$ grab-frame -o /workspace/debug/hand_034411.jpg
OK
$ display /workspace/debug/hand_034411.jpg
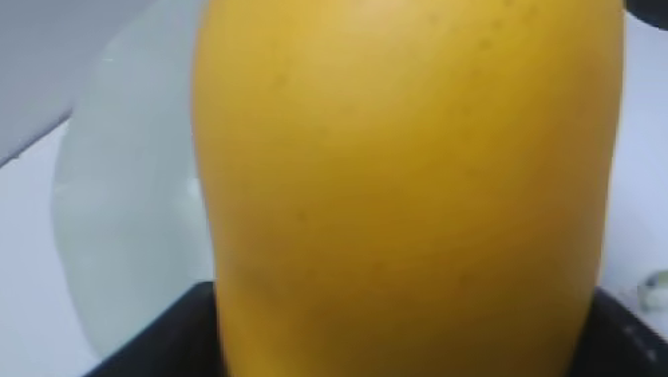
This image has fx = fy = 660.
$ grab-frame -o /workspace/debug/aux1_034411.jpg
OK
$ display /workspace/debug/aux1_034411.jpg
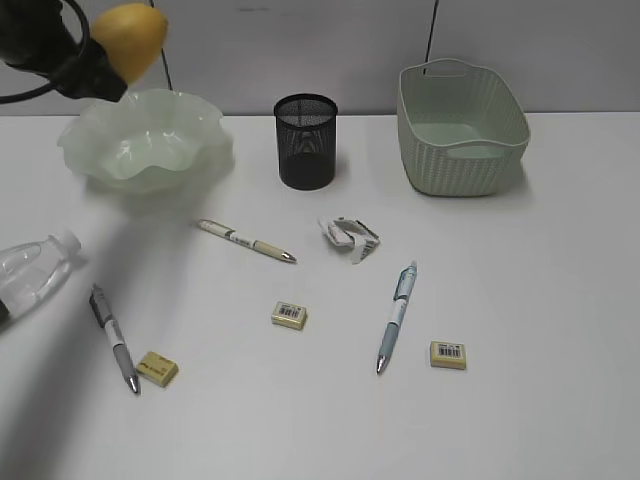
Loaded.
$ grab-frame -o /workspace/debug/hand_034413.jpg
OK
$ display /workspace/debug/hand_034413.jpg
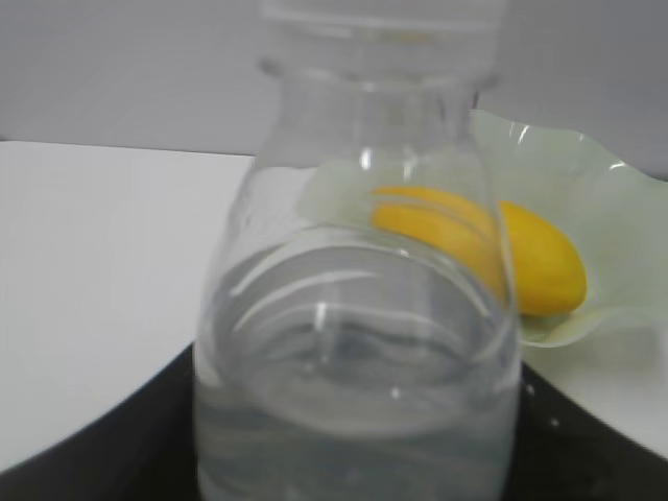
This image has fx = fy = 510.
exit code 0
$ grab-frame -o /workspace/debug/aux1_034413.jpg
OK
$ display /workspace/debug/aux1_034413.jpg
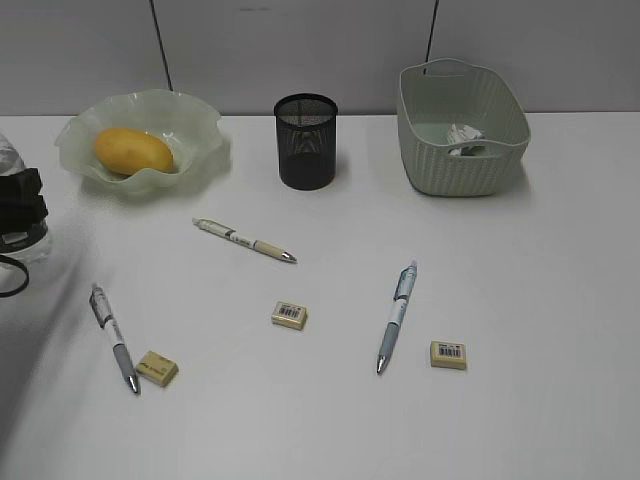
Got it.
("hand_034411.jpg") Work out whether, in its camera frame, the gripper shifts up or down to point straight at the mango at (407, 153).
up
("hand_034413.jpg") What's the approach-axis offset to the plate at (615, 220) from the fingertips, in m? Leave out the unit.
0.202
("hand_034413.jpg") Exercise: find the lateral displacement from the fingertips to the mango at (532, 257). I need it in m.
right: 0.098
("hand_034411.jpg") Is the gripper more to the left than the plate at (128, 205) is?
no
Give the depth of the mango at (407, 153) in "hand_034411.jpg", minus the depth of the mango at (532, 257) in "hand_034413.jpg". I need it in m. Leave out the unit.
-0.195
